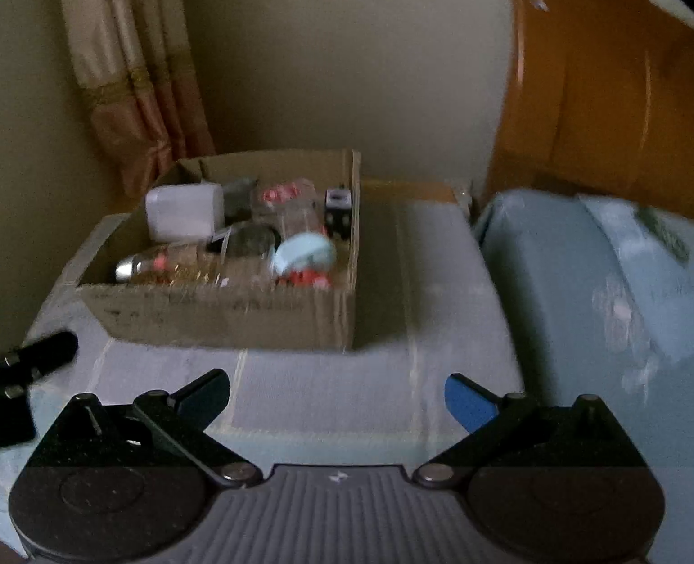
Q1. How far away does the spot at column 510, row 237 sit from the point where this was shot? Give it in mm.
A1. 594

Q2. How far away does the spot at column 125, row 193 sit from the point where this was shot? Give it in mm.
A2. 662

Q3. How far away does the spot at column 151, row 43 sit from the point where this was shot? Give it in mm.
A3. 440

Q4. How far away does the spot at column 264, row 380 sit from the point where this was shot? Give it in mm.
A4. 263

Q5. How far away does the spot at column 475, row 308 sit from the point where this was shot? Give it in mm.
A5. 319

Q6. How far away does the spot at column 434, row 86 sit from the point where this was shot? Give it in mm.
A6. 715

Q7. What's the distance from my viewpoint to the spot at column 221, row 394? Give it in mm.
A7. 114

Q8. How far is the spot at column 264, row 380 located from the spot at column 151, row 43? Give it in mm.
A8. 651

